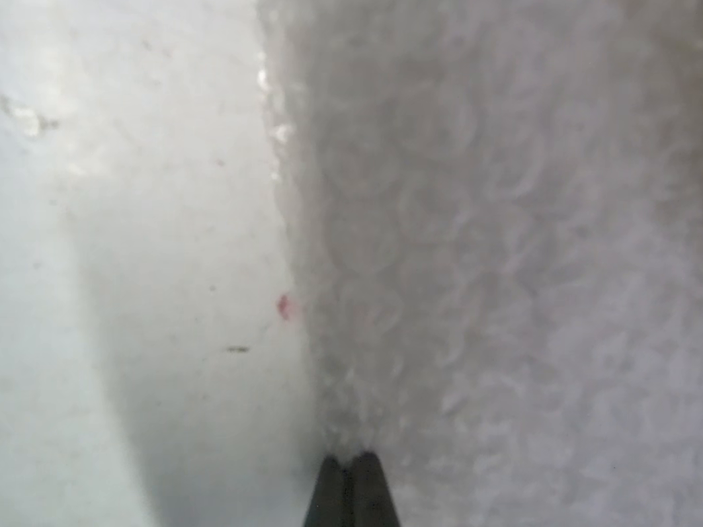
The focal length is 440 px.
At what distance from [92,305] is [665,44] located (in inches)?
3.97

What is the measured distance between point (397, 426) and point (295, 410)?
21 mm

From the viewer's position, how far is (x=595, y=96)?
0.237ft

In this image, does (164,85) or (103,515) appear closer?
(164,85)

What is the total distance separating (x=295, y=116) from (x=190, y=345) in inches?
1.64

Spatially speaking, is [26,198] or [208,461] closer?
[26,198]

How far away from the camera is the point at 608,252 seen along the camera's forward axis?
0.09 m

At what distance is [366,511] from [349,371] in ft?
0.07

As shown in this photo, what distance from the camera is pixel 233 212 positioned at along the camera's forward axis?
0.07 m

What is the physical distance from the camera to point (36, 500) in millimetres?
86

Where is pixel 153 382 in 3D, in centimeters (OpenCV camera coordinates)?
(-3.5, 2.0, 8.0)

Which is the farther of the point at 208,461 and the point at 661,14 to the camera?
the point at 208,461

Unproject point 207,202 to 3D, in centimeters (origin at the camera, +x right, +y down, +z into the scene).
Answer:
(-2.2, -0.9, 6.9)

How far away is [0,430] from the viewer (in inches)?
3.08

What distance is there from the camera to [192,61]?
5.9cm

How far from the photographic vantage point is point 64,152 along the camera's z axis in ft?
0.20

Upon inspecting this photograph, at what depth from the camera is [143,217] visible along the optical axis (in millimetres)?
67

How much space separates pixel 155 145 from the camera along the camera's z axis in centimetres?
6.3

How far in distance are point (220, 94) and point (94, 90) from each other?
0.02 meters

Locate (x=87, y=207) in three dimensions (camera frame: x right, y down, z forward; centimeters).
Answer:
(-3.9, -0.8, 6.5)

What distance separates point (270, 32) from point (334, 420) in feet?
0.22
